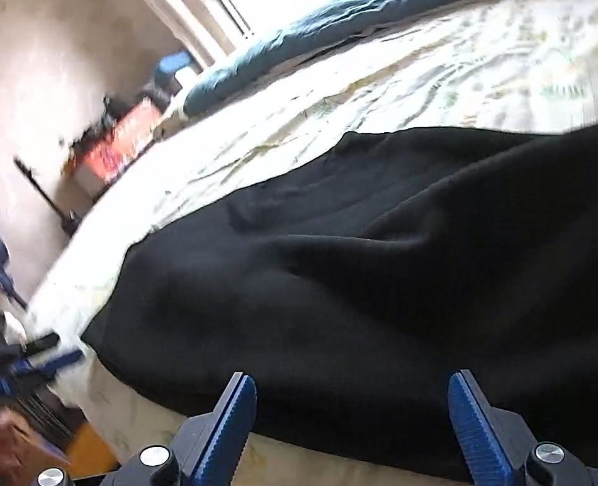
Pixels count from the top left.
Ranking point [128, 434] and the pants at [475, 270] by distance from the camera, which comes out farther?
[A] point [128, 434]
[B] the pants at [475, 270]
A
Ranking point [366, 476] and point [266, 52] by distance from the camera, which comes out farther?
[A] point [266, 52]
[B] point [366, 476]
A
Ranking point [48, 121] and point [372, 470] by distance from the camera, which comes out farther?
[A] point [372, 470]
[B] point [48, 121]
B
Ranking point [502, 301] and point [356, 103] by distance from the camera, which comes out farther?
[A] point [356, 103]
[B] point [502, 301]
A
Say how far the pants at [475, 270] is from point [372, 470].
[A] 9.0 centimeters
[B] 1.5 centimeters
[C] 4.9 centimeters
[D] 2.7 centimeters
A
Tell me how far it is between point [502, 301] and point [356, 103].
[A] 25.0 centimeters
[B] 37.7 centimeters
B
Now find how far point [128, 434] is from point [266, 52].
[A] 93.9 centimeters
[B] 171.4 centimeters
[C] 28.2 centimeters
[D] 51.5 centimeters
A
